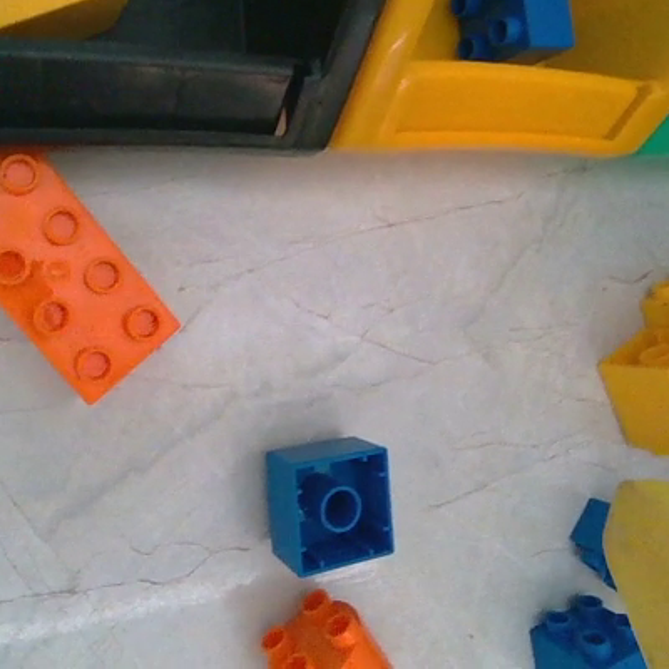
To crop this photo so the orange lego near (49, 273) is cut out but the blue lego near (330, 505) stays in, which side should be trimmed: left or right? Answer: left
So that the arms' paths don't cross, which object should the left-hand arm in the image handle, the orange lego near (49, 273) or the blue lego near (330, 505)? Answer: the orange lego
